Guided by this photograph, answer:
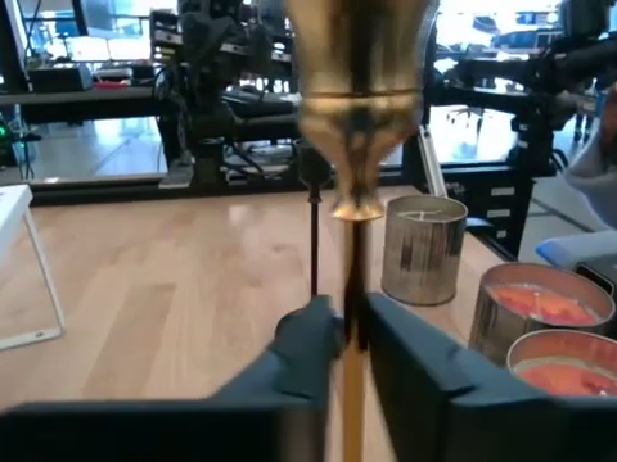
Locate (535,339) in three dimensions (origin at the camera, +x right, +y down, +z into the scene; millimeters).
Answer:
(121, 58, 222)

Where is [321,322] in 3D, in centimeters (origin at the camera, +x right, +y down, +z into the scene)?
(0.3, 1.9, 8.5)

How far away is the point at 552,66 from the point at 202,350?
2.438 feet

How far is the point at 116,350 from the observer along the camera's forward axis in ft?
1.15

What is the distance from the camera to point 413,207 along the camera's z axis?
0.43 metres

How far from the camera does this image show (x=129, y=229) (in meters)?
0.59

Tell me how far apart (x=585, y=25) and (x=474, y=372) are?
2.629 feet

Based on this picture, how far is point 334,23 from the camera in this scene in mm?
77

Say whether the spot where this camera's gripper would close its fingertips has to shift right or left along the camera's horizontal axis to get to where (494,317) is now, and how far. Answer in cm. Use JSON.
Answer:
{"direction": "right", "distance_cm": 10.6}

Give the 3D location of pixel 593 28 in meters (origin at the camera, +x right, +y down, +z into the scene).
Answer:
(0.447, -0.318, 0.653)

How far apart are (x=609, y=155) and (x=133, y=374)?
661mm

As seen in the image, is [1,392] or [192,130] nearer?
[1,392]

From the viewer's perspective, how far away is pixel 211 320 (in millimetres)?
389

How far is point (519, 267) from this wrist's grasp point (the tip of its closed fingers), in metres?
0.23

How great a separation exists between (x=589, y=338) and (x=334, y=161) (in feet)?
0.67

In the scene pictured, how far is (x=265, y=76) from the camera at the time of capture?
0.52m

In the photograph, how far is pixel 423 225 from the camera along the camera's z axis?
372mm

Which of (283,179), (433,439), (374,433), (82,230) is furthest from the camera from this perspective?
(283,179)

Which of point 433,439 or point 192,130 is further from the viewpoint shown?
point 192,130

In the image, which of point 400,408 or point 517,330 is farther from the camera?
point 517,330

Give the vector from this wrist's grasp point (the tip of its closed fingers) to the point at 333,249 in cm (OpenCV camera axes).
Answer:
(2.1, 0.3, 40.8)

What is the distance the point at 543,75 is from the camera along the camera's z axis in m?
0.74

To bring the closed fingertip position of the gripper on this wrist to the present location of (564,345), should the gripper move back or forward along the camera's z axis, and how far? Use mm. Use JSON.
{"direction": "forward", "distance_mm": 113}

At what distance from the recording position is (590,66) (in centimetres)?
65.2

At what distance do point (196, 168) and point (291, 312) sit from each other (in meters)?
0.41

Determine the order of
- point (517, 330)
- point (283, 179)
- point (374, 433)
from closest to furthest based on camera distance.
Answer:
point (517, 330) → point (374, 433) → point (283, 179)
